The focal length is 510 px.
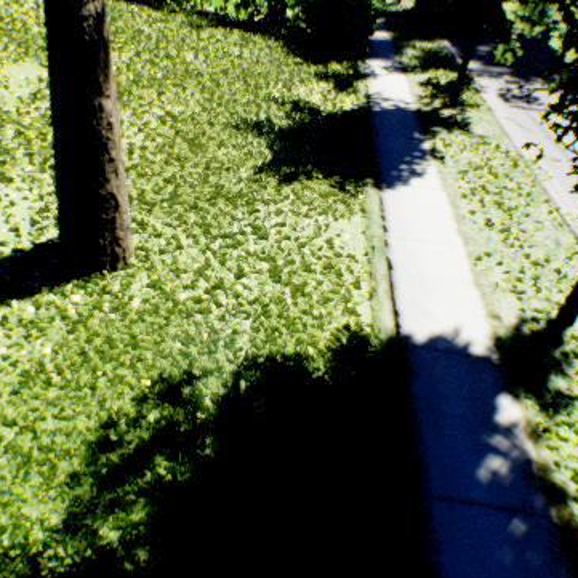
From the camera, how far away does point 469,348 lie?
6208 mm

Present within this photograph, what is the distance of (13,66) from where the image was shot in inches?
376

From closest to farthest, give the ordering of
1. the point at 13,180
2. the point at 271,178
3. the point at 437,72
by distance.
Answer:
the point at 13,180
the point at 271,178
the point at 437,72

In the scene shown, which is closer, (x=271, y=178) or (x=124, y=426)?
(x=124, y=426)

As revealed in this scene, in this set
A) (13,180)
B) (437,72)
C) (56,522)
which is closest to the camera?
(56,522)

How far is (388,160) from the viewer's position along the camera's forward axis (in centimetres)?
991

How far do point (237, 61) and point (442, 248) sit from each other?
8298mm

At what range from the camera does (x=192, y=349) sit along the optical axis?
210 inches

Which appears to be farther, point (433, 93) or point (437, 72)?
point (437, 72)

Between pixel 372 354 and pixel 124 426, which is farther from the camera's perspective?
pixel 372 354

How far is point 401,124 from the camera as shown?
37.8 ft

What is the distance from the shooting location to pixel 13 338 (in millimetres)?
4936

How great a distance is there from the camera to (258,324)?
586cm

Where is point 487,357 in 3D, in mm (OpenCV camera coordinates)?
(2236, 746, 6129)

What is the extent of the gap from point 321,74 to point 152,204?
27.7 feet

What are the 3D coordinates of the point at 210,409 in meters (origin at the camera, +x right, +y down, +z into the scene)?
(-0.74, 1.09, 4.87)

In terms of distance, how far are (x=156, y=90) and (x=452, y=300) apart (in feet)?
24.1

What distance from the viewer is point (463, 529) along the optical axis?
4564 mm

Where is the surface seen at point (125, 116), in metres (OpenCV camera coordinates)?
(-3.06, -3.24, 9.09)

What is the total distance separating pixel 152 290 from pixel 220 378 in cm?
146

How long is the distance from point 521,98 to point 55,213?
13235 millimetres

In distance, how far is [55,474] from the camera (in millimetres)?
4094

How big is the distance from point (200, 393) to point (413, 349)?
8.29 ft
